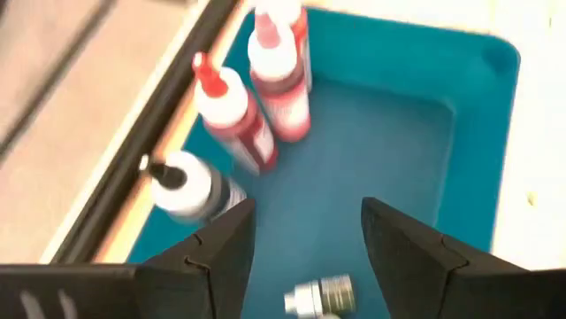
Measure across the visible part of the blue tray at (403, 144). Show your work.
True span ≈ 19.4 cm
Edge pixels: (187, 149), (497, 197)
Apparent span = √((497 − 187)² + (197 − 149)²) = 314 px
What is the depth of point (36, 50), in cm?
151.6
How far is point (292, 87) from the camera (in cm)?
18.1
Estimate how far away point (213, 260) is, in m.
0.06
